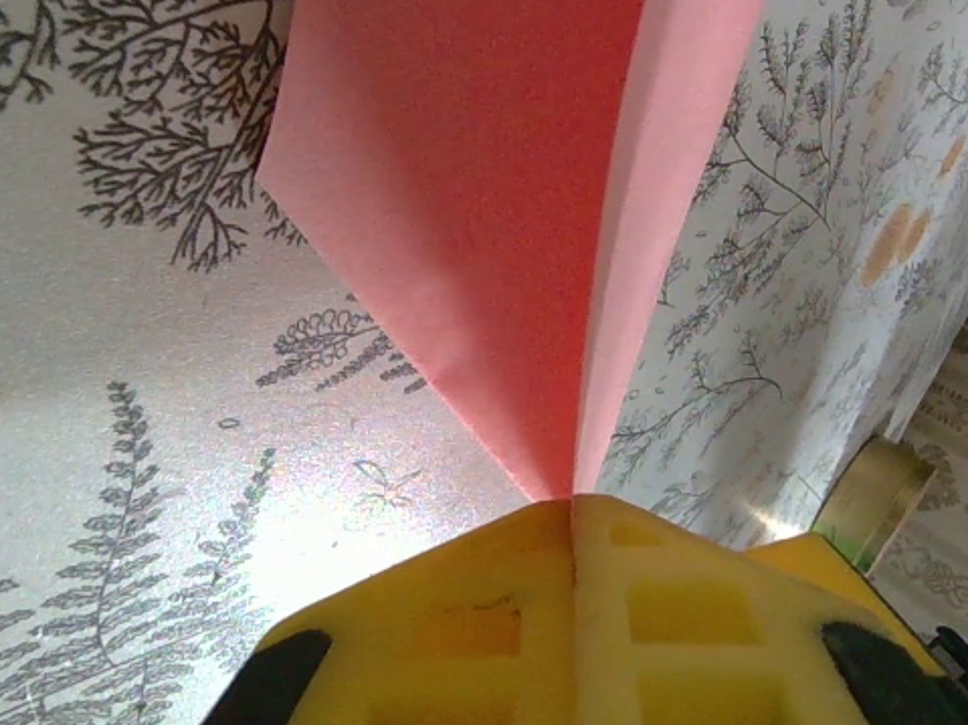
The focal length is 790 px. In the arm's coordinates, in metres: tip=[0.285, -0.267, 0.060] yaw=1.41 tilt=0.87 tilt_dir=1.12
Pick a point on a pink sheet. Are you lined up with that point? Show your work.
Pink sheet: at (475, 31)
Where the gripper would land if lowered straight down: (491, 471)
Error right in the picture ~ 0.014 m (measured parallel to the ground, though from here the point appears left of the landing spot)
Error up in the picture ~ 0.051 m
Picture right, in the arm's axes = (cos(yaw), sin(yaw)) = (cos(1.41), sin(1.41)) = (0.160, 0.987)
Picture up, in the arm's axes = (-sin(yaw), cos(yaw)) = (-0.987, 0.160)
Move = error right * picture right + error up * picture up = 0.014 * (0.160, 0.987) + 0.051 * (-0.987, 0.160) = (-0.048, 0.022) m
Goal = tip + move = (0.285, -0.267) + (-0.048, 0.022) = (0.237, -0.245) m
Distance to move = sqrt((-0.048)**2 + 0.022**2) = 0.053 m
Lined up (within 0.02 m)? 0.053 >= 0.02, so no
